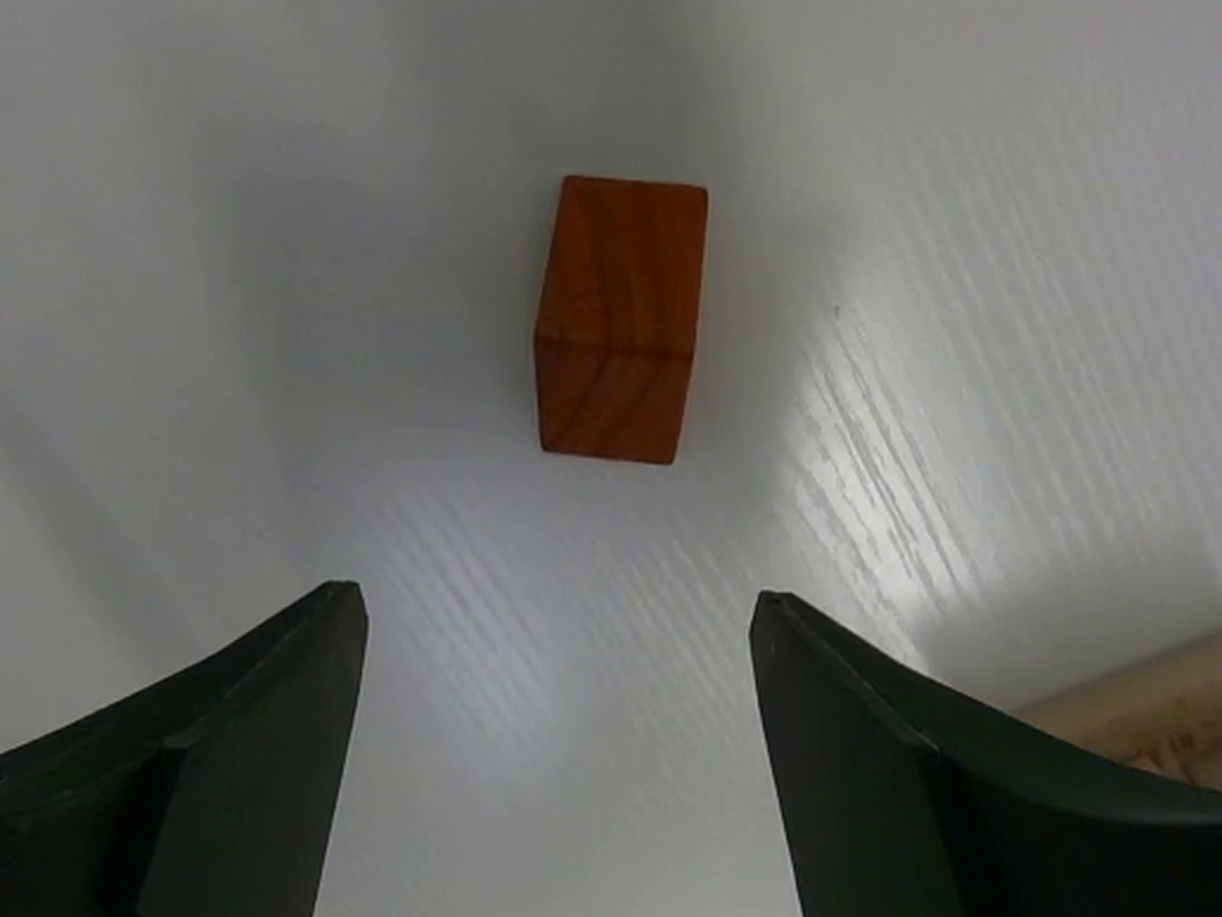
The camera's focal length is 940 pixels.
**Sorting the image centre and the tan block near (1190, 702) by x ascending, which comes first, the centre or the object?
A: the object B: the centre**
B

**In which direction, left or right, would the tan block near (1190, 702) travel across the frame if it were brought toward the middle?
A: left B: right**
A

